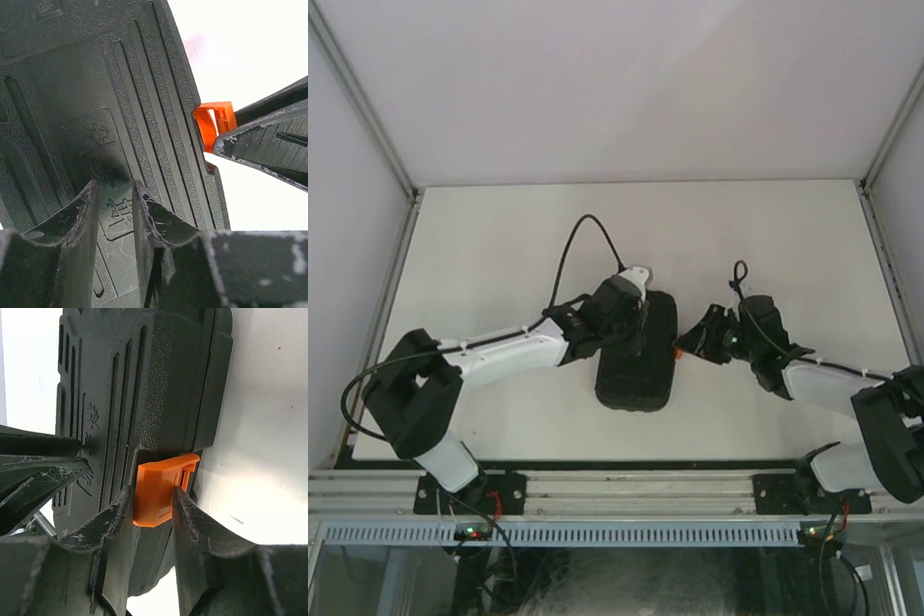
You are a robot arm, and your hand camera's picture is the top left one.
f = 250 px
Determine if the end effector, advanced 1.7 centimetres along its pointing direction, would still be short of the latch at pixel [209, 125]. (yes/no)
yes

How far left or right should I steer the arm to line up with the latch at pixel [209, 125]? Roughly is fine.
6 centimetres to the right

